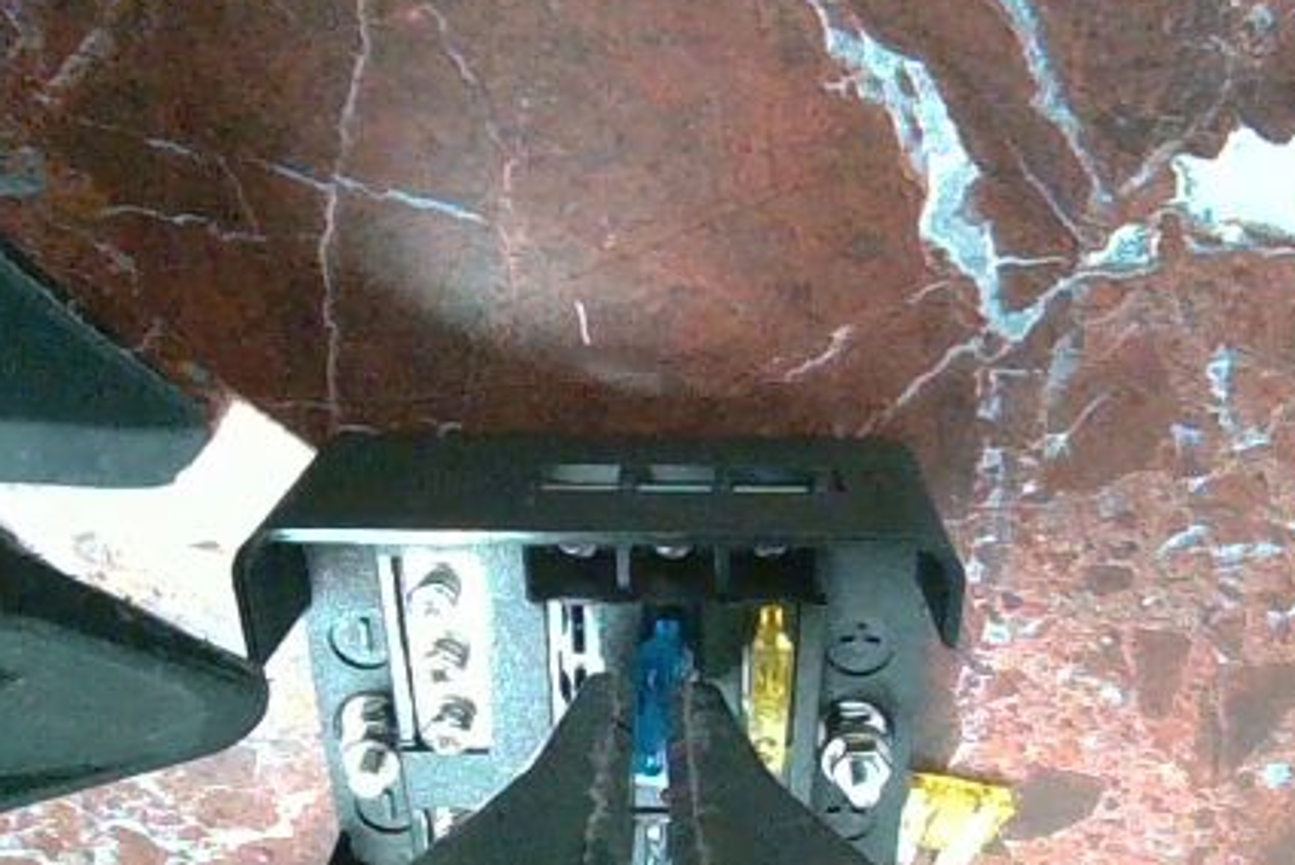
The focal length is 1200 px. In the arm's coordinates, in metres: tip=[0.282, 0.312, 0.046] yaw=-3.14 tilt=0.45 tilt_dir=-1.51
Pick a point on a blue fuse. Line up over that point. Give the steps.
Blue fuse: at (661, 658)
Spot straight below the gripper: (623, 668)
Gap right in the image ≈ 0.005 m
Gap up in the image ≈ 0.004 m
Image right, in the arm's axes = (cos(yaw), sin(yaw)) = (cos(-3.14), sin(-3.14)) = (-1.000, -0.002)
Image up, in the arm's axes = (-sin(yaw), cos(yaw)) = (0.002, -1.000)
Move = gap right * image right + gap up * image up = 0.005 * (-1.000, -0.002) + 0.004 * (0.002, -1.000) = (-0.005, -0.004) m
New position = tip + move = (0.282, 0.312) + (-0.005, -0.004) = (0.277, 0.308) m
Distance to move = sqrt((-0.005)^2 + (-0.004)^2) = 0.006 m
Lined up to begin with (within 0.02 m)? 0.006 < 0.02, so yes
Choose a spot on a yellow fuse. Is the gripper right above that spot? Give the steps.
Yellow fuse: at (768, 658)
Spot straight below the gripper: (623, 668)
Gap right in the image ≈ 0.019 m
Gap up in the image ≈ 0.003 m
Image right, in the arm's axes = (cos(yaw), sin(yaw)) = (cos(-3.14), sin(-3.14)) = (-1.000, -0.002)
Image up, in the arm's axes = (-sin(yaw), cos(yaw)) = (0.002, -1.000)
Move = gap right * image right + gap up * image up = 0.019 * (-1.000, -0.002) + 0.003 * (0.002, -1.000) = (-0.019, -0.003) m
New position = tip + move = (0.282, 0.312) + (-0.019, -0.003) = (0.263, 0.309) m
Distance to move = sqrt((-0.019)^2 + (-0.003)^2) = 0.019 m
Lined up (within 0.02 m)? 0.019 < 0.02, so yes
